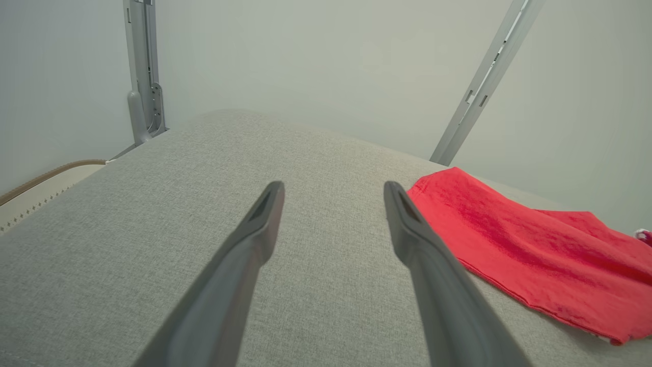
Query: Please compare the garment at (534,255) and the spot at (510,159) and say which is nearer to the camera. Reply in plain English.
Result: The garment at (534,255) is the nearer one.
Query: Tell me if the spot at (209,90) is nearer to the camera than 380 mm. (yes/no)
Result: no
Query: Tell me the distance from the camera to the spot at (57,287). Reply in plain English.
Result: 179 mm from the camera.
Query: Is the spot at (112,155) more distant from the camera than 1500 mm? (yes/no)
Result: no
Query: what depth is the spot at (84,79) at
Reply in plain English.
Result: Approximately 537 mm.
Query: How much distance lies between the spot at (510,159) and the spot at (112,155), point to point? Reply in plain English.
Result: roughly 1227 mm
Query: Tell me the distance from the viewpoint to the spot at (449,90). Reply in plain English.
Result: Looks like 735 mm.
